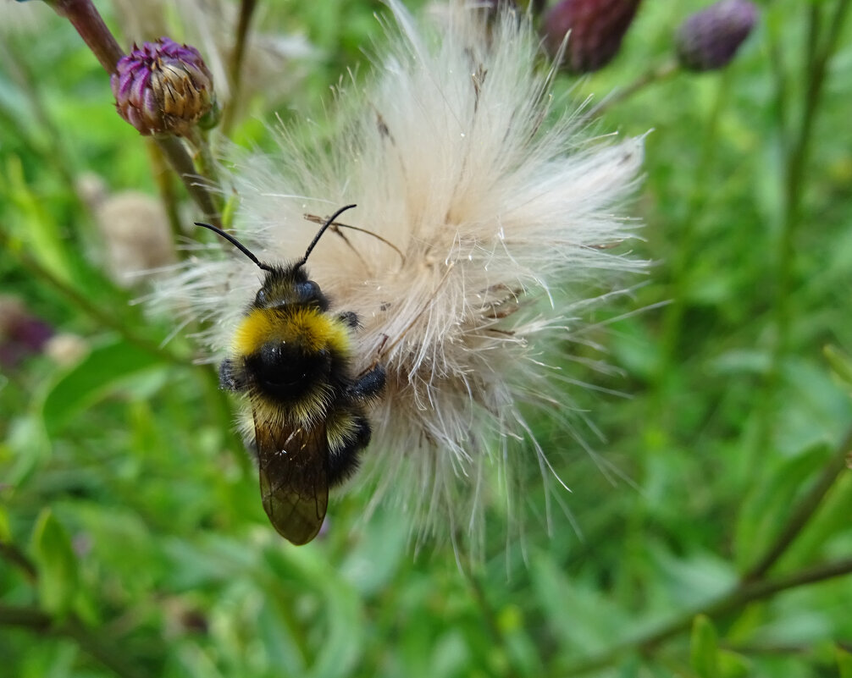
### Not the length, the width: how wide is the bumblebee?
0.9 cm

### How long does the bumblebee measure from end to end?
1.6 cm

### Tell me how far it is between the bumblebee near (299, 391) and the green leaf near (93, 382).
3.0 cm

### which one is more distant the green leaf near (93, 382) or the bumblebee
The green leaf

